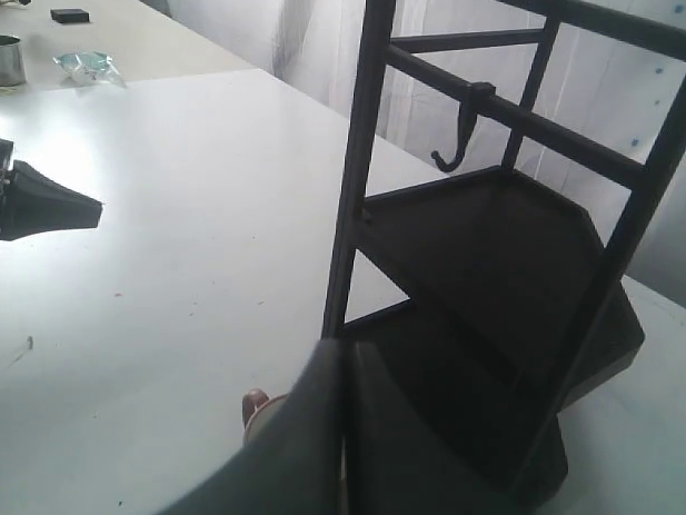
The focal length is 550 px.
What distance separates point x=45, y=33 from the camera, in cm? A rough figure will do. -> Around 137 cm.
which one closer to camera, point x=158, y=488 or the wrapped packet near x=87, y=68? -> Point x=158, y=488.
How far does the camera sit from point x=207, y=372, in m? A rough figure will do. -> Around 0.54 m.
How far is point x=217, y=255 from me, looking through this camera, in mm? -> Around 690 mm.
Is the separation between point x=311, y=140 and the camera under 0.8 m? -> No.
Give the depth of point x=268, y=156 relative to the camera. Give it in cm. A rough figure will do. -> Around 93 cm.
